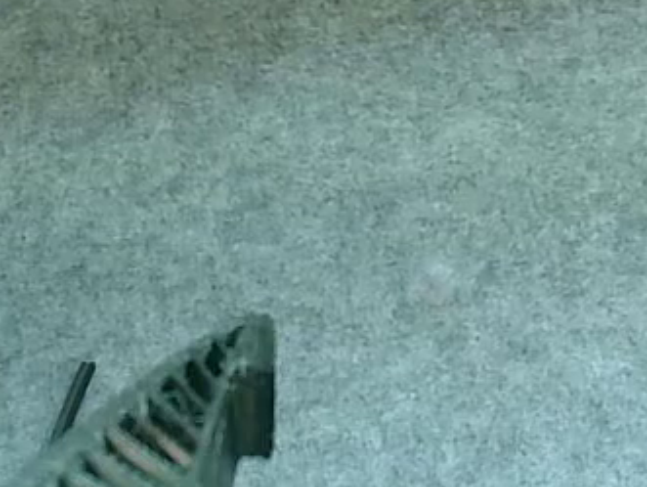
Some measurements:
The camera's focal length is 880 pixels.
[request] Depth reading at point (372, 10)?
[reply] 35.4 cm
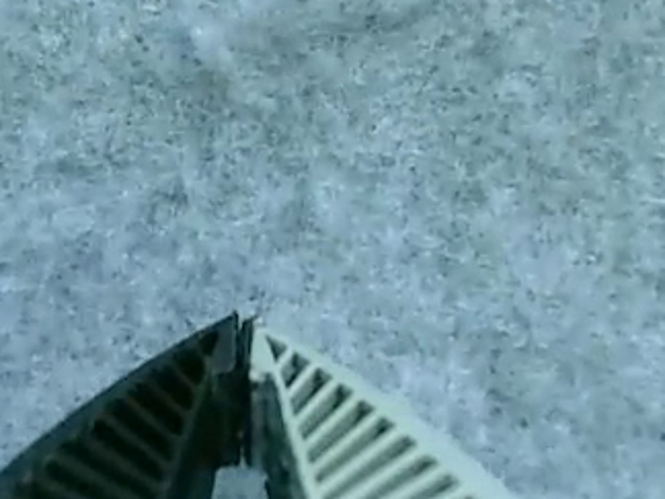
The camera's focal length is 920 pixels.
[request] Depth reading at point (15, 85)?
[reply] 13.9 cm
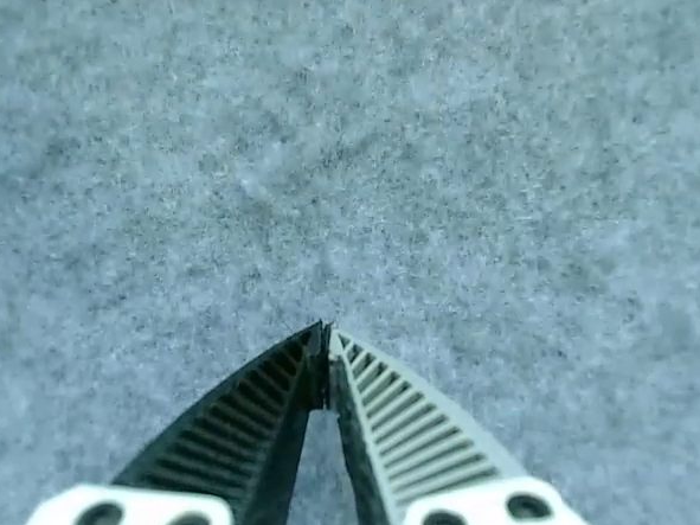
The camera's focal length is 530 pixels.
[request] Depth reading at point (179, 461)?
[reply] 8.4 cm
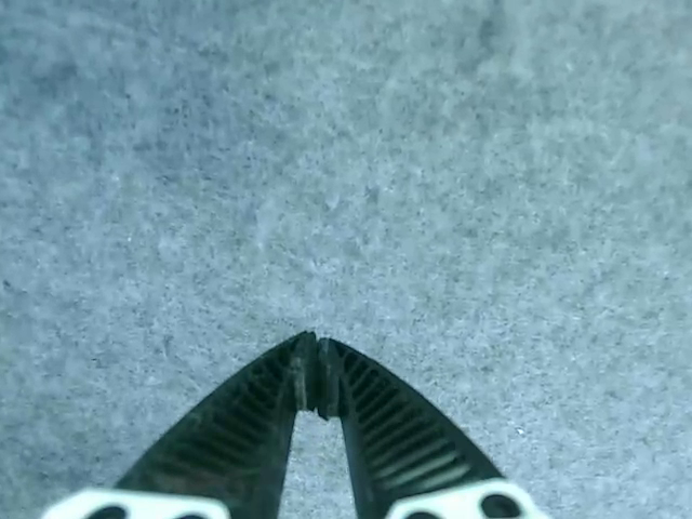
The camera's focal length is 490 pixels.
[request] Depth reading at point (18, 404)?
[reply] 18.5 cm
